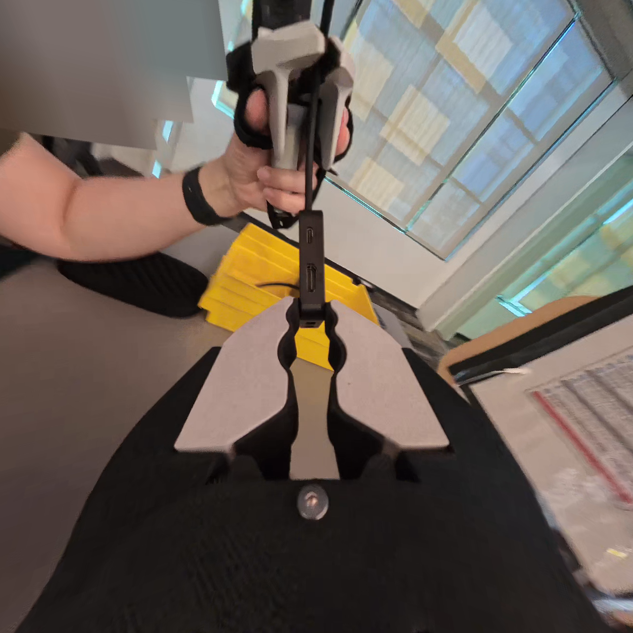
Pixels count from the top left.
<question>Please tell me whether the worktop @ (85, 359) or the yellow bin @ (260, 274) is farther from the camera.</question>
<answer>the yellow bin</answer>
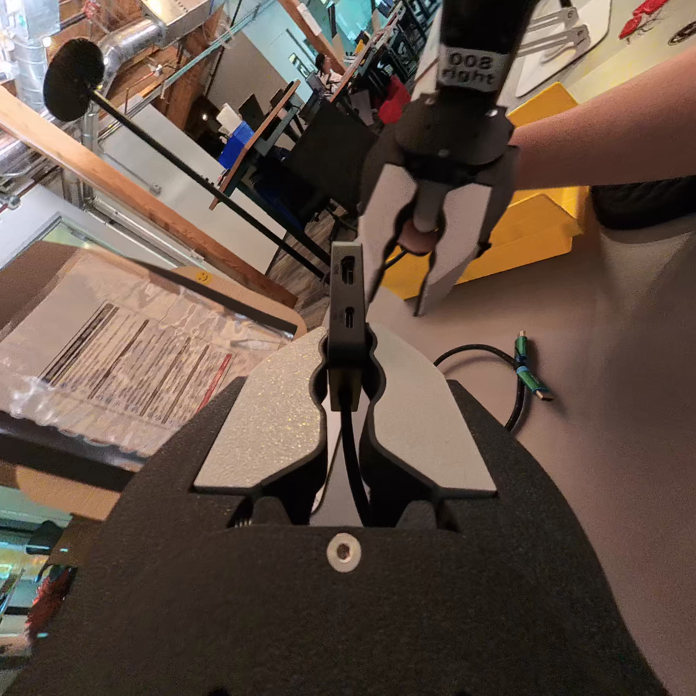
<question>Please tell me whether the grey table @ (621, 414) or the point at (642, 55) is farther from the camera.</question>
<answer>the point at (642, 55)</answer>
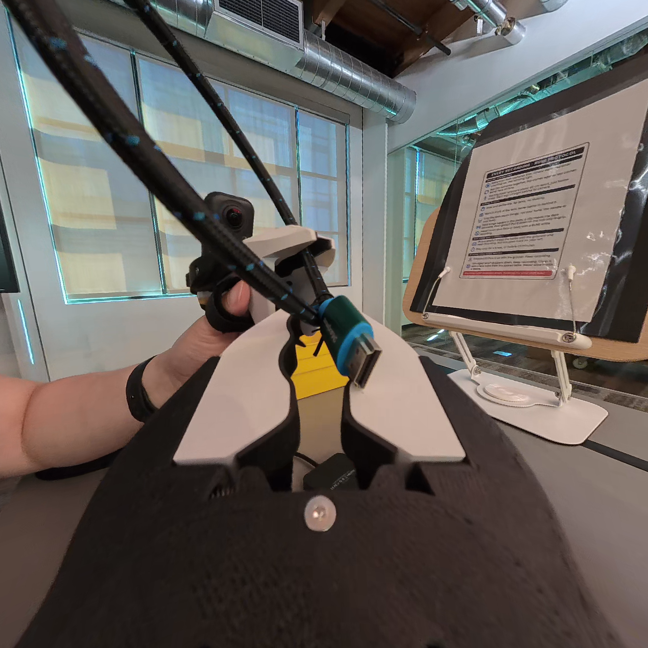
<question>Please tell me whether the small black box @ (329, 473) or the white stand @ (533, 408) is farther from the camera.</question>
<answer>the white stand</answer>
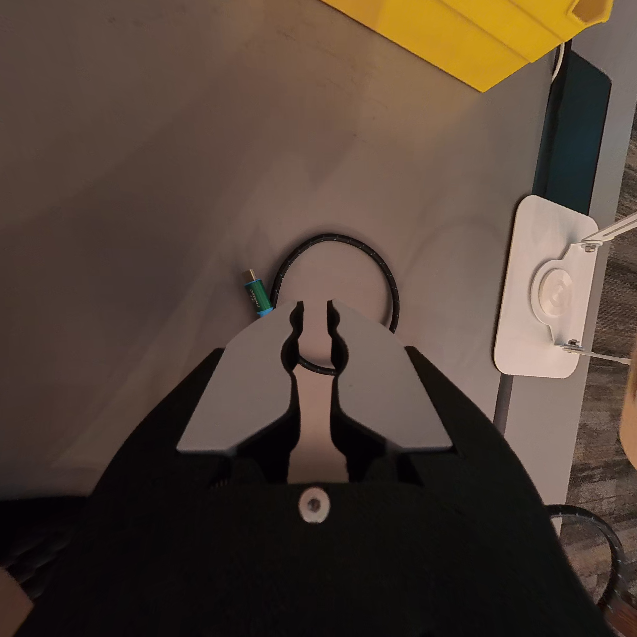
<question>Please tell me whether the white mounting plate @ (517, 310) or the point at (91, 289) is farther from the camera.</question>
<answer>the white mounting plate @ (517, 310)</answer>
